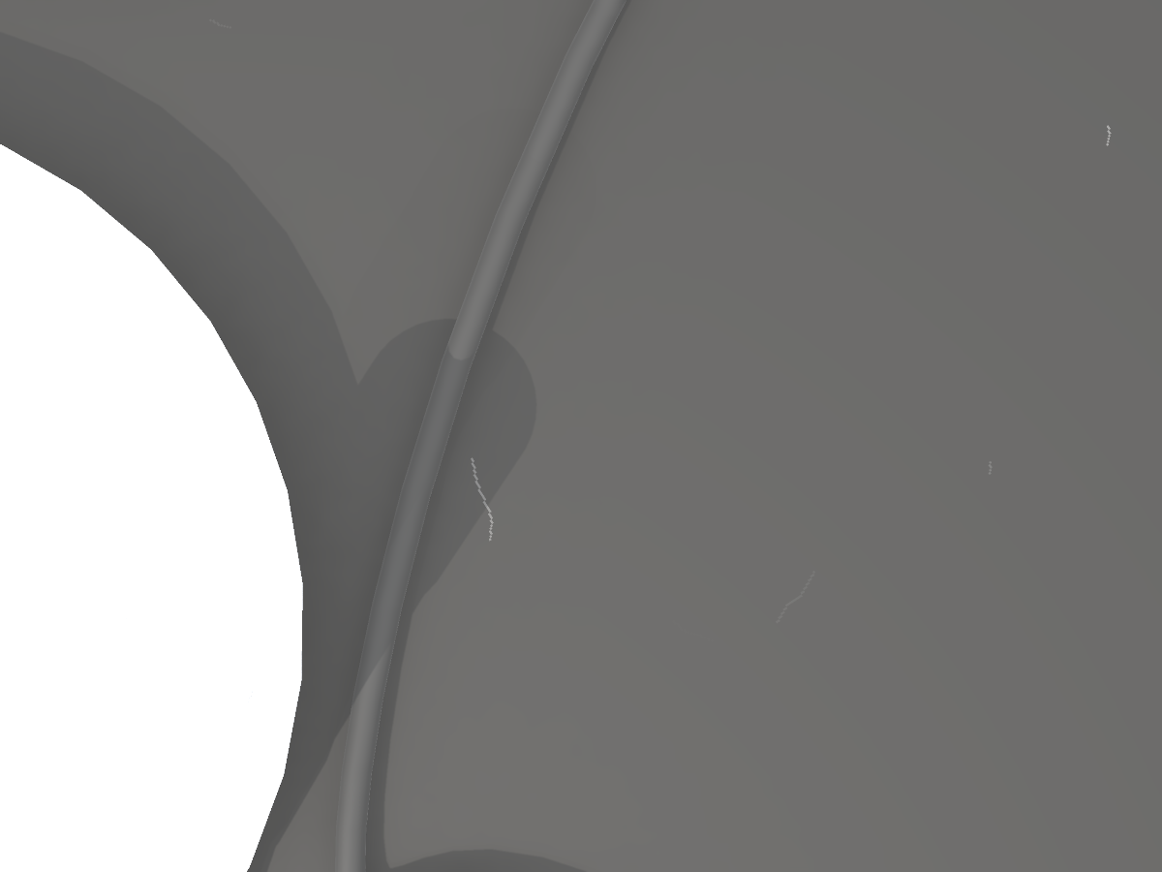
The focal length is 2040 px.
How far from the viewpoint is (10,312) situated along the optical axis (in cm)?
43.1

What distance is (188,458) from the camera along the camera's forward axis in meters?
0.425

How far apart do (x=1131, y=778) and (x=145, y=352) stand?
0.226 metres

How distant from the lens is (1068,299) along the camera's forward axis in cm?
44.2

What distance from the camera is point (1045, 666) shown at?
1.427 feet

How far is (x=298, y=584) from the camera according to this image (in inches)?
16.51

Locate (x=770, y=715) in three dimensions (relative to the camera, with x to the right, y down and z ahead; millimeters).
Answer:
(40, 59, 434)

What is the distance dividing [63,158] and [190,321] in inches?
2.06

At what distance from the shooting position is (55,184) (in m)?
0.426

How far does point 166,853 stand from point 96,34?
0.579 feet

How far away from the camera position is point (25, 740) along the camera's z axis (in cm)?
43.0

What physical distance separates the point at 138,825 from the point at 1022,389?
207mm

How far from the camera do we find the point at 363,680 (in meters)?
0.429

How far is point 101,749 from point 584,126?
0.168 meters

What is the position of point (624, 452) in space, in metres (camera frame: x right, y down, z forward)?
(0.009, 0.004, 0.439)

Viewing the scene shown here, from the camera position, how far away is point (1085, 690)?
434 millimetres

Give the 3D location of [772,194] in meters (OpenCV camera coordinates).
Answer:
(0.041, -0.052, 0.444)

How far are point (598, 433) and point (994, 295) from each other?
9.1cm
